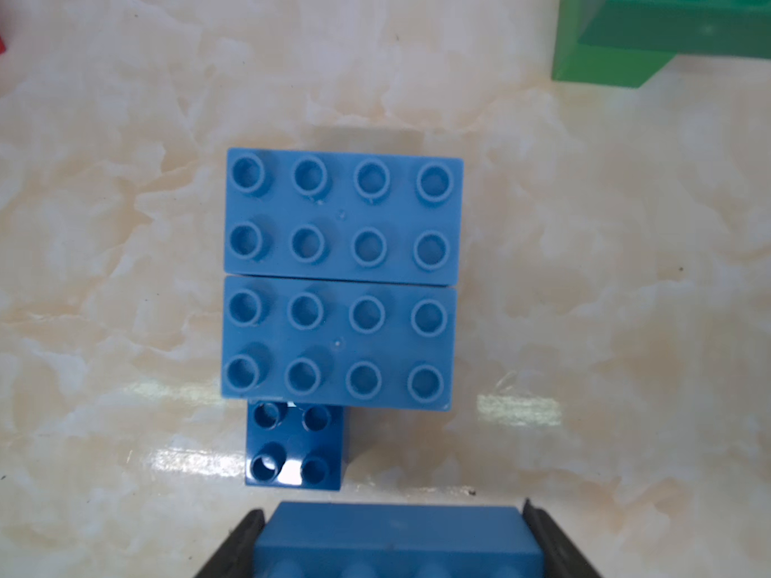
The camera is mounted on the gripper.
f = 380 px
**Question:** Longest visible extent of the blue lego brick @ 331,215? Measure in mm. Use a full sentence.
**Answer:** The maximum extent of the blue lego brick @ 331,215 is roughly 62 millimeters.

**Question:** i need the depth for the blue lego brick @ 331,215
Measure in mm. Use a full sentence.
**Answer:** The z-distance from the camera to the blue lego brick @ 331,215 is 100 millimeters.

